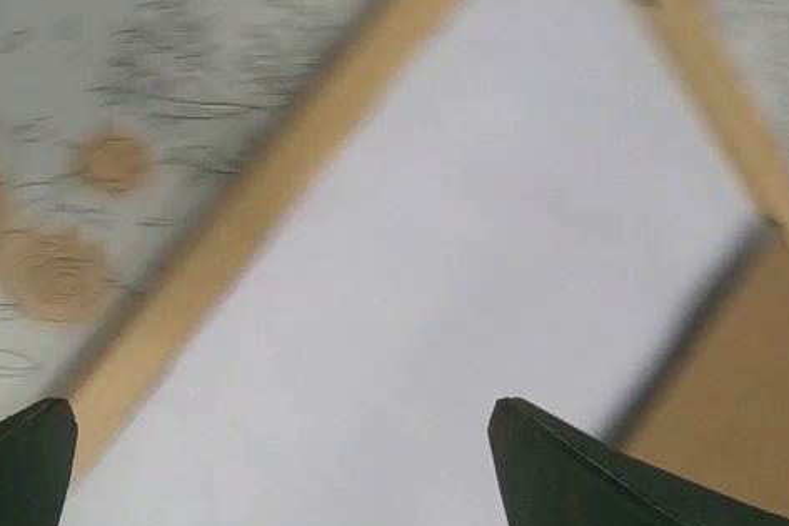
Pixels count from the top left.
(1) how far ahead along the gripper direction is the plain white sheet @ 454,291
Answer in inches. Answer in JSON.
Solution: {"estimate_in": 4.2}
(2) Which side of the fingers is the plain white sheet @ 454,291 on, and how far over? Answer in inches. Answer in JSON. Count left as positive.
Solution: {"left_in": -2.5}
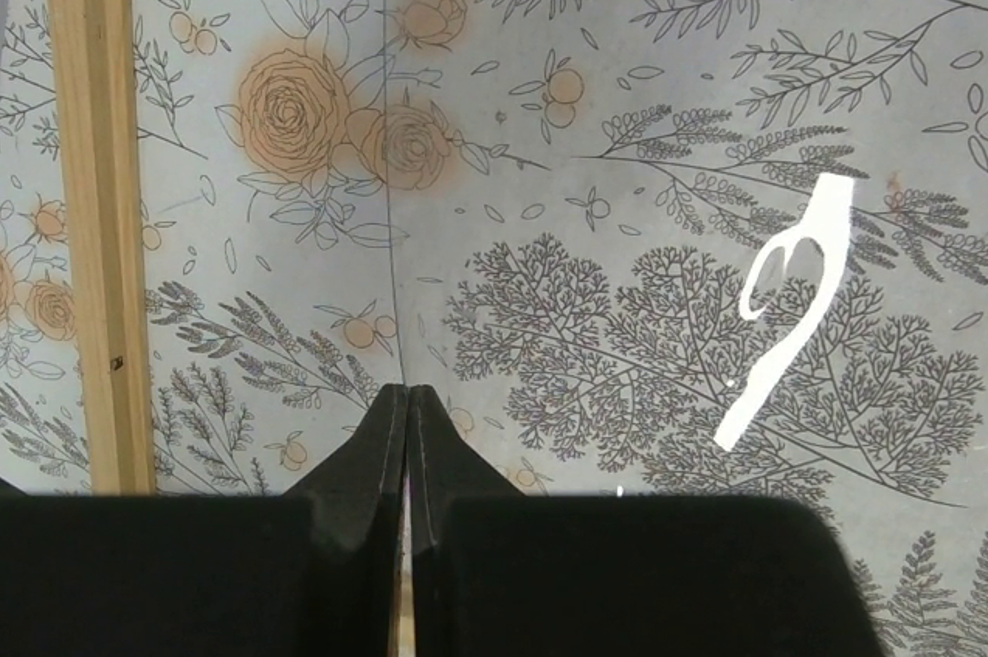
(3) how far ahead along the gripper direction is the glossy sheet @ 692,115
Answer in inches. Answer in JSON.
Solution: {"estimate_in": 3.0}
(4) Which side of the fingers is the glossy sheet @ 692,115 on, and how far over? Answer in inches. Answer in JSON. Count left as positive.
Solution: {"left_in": -3.0}
